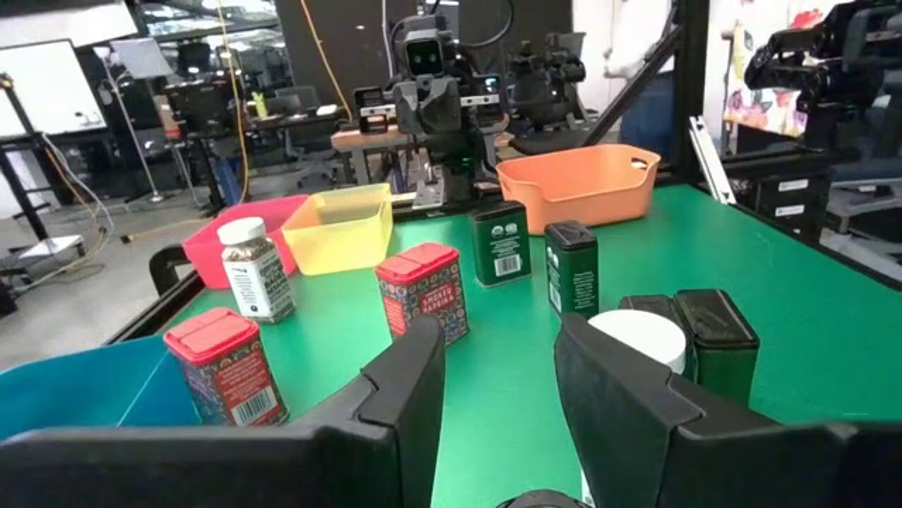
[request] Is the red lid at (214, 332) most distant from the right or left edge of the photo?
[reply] Right.
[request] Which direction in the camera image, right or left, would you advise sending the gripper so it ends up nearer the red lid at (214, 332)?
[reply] Left.
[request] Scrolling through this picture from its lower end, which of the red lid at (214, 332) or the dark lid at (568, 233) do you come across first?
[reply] The red lid.
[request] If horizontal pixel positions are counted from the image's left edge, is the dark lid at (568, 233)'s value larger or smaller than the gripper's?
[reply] Larger.
